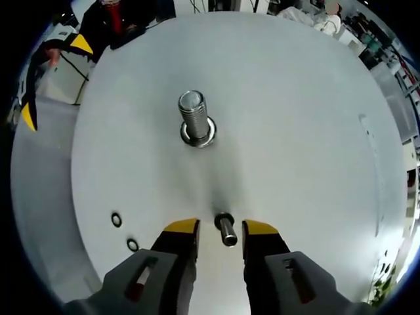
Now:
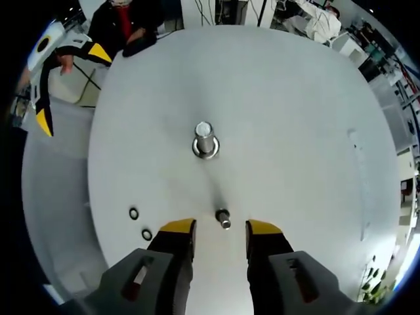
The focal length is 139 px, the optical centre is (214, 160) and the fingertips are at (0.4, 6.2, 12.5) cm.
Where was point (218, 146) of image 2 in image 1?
[215, 130]
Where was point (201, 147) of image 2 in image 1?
[191, 132]
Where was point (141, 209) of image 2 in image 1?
[124, 215]
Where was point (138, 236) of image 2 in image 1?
[124, 246]
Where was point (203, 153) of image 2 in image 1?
[195, 139]
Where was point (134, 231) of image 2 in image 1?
[118, 241]
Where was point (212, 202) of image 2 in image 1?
[210, 203]
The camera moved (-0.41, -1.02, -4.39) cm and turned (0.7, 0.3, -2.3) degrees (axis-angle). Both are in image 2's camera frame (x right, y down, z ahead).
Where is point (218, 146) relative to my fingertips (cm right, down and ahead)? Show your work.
In image 1: (215, 130)
Lens distortion: small
With the camera's turn undone = (215, 130) rotated by (-0.7, -0.3, 2.3) degrees = (215, 132)
Shift in y = 132 - 146 = -14 px
Pixels from centre = 132 - 160 = -28 px
Depth = (focal length * move down - pixels from centre * move ahead) / shift = (139 * (-1.02) - (-28) * (-4.39)) / (-14) = (-141.78 - 122.92) / (-14) = -264.7 / (-14) = 18.9 cm
Right of the camera = (x - centre x) * depth / focal length = (218 - 214) * 18.9 / 139 = 0.5 cm
Down from the camera = (y - centre y) * depth / focal length = (146 - 160) * 18.9 / 139 = -1.9 cm
Offset = (right, down, depth) - fingertips = (0.5, -1.9, 18.9) - (0.4, 6.2, 12.5) = (0.1, -8.1, 6.4) cm
Between the fingers? no
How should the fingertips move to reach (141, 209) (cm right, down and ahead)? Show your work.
In image 1: (124, 215)
Lens distortion: too large to triangulate
Depth by eye ≈ 17.6 cm
Right of the camera ≈ -10.8 cm
Down from the camera ≈ 7.2 cm
Offset = (right, down, depth) - fingertips = (-10.8, 7.2, 17.6) - (0.4, 6.2, 12.5) = (-11.2, 1.0, 5.1) cm
Between the fingers? no
